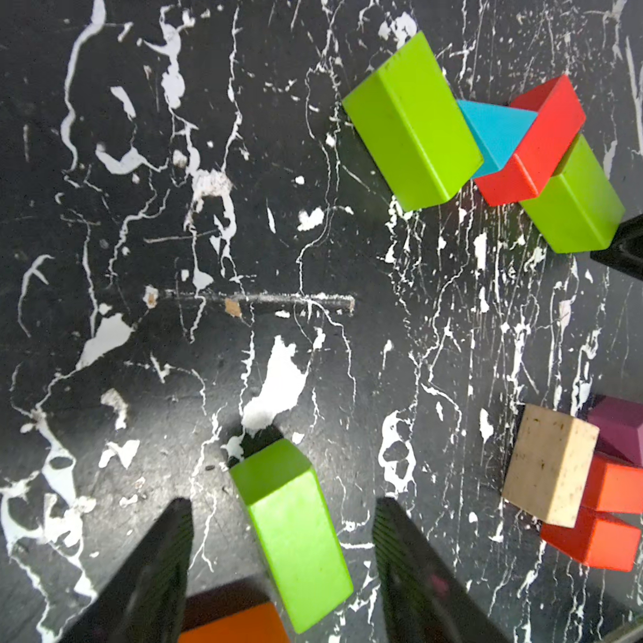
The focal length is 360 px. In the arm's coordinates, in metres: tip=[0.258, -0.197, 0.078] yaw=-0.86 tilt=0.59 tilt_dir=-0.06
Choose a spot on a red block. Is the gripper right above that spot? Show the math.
Red block: pixel (530, 142)
Where the gripper would land: (221, 433)
Gap right in the picture ≈ 0.145 m
Gap up in the picture ≈ 0.124 m
Picture right, in the arm's axes = (cos(yaw), sin(yaw)) = (cos(-0.86), sin(-0.86)) = (0.652, -0.758)
Picture up, in the arm's axes = (-sin(yaw), cos(yaw)) = (0.758, 0.652)
Move = gap right × picture right + gap up × picture up = 0.145 × (0.652, -0.758) + 0.124 × (0.758, 0.652) = (0.189, -0.029) m
Target = tip + move = (0.258, -0.197) + (0.189, -0.029) = (0.447, -0.226) m
Length of the move = √(0.189² + (-0.029)²) = 0.191 m
Lined up (within 0.02 m)? 0.191 ≥ 0.02, so no
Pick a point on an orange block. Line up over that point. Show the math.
Orange block: pixel (234, 622)
Where the gripper would land: (221, 433)
Gap right in the picture ≈ 0.003 m
Gap up in the picture ≈ -0.078 m
Picture right, in the arm's axes = (cos(yaw), sin(yaw)) = (cos(-0.86), sin(-0.86)) = (0.652, -0.758)
Picture up, in the arm's axes = (-sin(yaw), cos(yaw)) = (0.758, 0.652)
Move = gap right × picture right + gap up × picture up = 0.003 × (0.652, -0.758) + (-0.078) × (0.758, 0.652) = (-0.057, -0.053) m
Target = tip + move = (0.258, -0.197) + (-0.057, -0.053) = (0.201, -0.250) m
Length of the move = √((-0.057)² + (-0.053)²) = 0.078 m
Lined up to begin with (within 0.02 m)? 0.078 ≥ 0.02, so no
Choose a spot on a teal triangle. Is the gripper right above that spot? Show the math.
Teal triangle: pixel (494, 134)
Where the gripper would land: (221, 433)
Gap right in the picture ≈ 0.120 m
Gap up in the picture ≈ 0.125 m
Picture right, in the arm's axes = (cos(yaw), sin(yaw)) = (cos(-0.86), sin(-0.86)) = (0.652, -0.758)
Picture up, in the arm's axes = (-sin(yaw), cos(yaw)) = (0.758, 0.652)
Move = gap right × picture right + gap up × picture up = 0.120 × (0.652, -0.758) + 0.125 × (0.758, 0.652) = (0.173, -0.009) m
Target = tip + move = (0.258, -0.197) + (0.173, -0.009) = (0.431, -0.206) m
Length of the move = √(0.173² + (-0.009)²) = 0.173 m
Lined up (within 0.02 m)? 0.173 ≥ 0.02, so no
